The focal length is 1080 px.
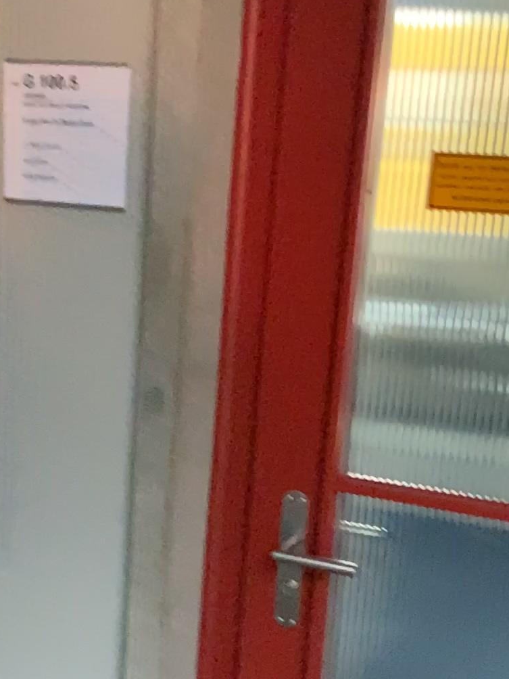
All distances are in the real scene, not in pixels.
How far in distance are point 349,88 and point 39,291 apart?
0.57 meters

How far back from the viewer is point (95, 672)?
1.80 m

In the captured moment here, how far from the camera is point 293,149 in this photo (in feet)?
5.35

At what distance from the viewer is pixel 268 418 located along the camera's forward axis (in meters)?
1.70

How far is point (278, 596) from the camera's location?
173 cm

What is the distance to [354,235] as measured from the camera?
5.22 feet

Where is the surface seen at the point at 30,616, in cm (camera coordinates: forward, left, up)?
(182, 39, -48)

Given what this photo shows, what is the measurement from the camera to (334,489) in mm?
1675

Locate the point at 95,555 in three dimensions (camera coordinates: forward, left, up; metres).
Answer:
(1.76, 0.26, -0.36)

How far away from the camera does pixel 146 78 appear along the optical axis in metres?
1.59

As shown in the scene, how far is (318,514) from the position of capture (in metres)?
1.68

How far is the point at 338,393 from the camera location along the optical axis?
1.63 m

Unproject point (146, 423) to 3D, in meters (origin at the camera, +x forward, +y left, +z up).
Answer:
(1.68, 0.17, -0.13)

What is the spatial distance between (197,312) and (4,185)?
1.23 feet
